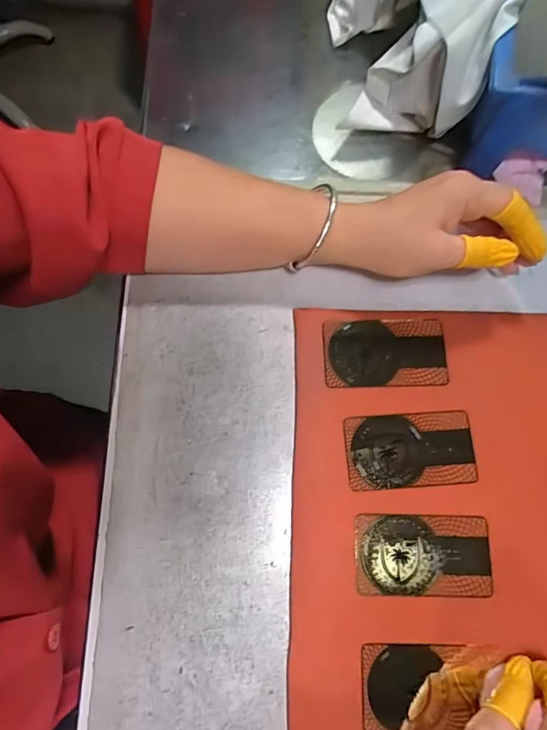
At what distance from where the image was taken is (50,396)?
39.9cm

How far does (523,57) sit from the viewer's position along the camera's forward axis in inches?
11.12

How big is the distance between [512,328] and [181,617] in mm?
302

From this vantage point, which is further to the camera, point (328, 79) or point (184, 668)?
point (328, 79)

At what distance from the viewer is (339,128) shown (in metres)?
0.36

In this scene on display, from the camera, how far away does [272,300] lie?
1.045ft

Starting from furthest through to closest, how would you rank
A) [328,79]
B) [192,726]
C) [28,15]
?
[28,15] > [328,79] > [192,726]

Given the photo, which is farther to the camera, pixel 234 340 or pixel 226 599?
pixel 234 340

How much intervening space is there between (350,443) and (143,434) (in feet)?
0.46

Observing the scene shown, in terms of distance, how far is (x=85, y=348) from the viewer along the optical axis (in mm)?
1074

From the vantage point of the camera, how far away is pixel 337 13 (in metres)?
0.39

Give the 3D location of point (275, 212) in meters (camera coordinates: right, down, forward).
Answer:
(0.001, -0.099, 0.287)

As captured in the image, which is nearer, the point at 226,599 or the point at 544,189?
the point at 226,599

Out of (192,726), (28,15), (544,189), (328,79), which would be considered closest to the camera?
(192,726)

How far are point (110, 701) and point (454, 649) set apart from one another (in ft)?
0.69

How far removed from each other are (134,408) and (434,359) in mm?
212

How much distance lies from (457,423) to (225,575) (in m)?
0.18

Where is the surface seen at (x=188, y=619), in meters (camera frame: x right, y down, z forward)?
(-0.053, 0.159, 0.260)

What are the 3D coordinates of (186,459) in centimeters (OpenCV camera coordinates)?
(-5.9, 6.4, 28.5)

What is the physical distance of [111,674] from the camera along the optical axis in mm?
249

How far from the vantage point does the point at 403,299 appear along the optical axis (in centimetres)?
32.6

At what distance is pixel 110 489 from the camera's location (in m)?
0.28

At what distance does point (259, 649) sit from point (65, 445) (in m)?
0.25
